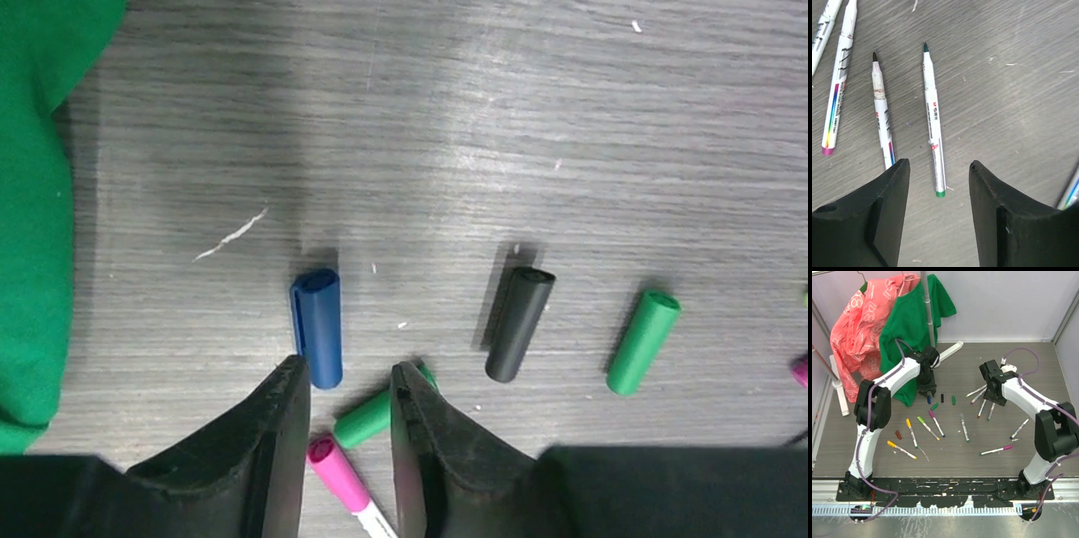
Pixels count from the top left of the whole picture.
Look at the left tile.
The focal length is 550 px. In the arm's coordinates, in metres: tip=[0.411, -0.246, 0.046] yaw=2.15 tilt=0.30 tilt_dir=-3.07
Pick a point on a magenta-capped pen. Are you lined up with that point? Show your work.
Magenta-capped pen: at (345, 478)
Going straight down, the gripper lands at: (340, 335)
Offset right in the image ≈ 0.001 m
Offset up in the image ≈ -0.073 m
Image right, in the arm's axes = (cos(yaw), sin(yaw)) = (cos(2.15), sin(2.15)) = (-0.547, 0.837)
Image up, in the arm's axes = (-sin(yaw), cos(yaw)) = (-0.837, -0.547)
Move = offset right × image right + offset up × image up = 0.001 × (-0.547, 0.837) + (-0.073) × (-0.837, -0.547) = (0.061, 0.041) m
Goal = tip + move = (0.411, -0.246) + (0.061, 0.041) = (0.472, -0.205) m
Distance to move = √(0.061² + 0.041²) = 0.073 m
Lined up (within 0.02 m)? 0.073 ≥ 0.02, so no
